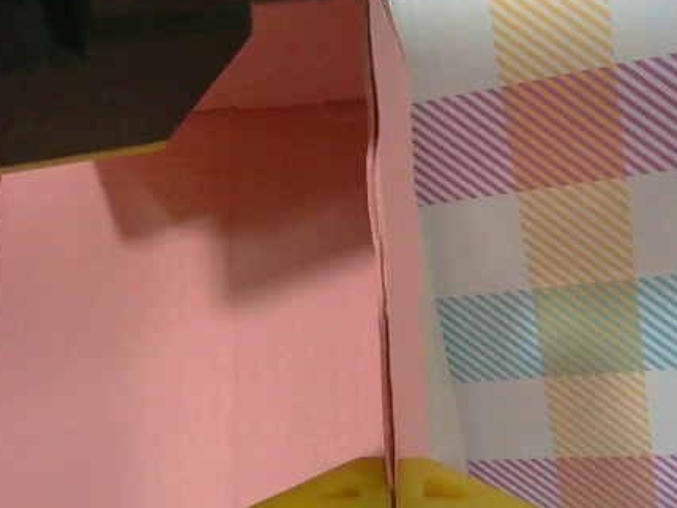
Input: Check: the spot at pixel column 665, row 451 nearer than 30 cm to camera?
Output: Nope.
Input: Under 3.1 cm from the camera, the spot at pixel column 166, row 30?
Output: Nope.
Input: Identify whichever of the spot at pixel column 636, row 398 and the spot at pixel column 412, row 475 lies farther from the camera.
Output: spot at pixel column 636, row 398
Input: what depth is the spot at pixel column 466, row 14 at
Report lengths in cm.
Output: 48.2
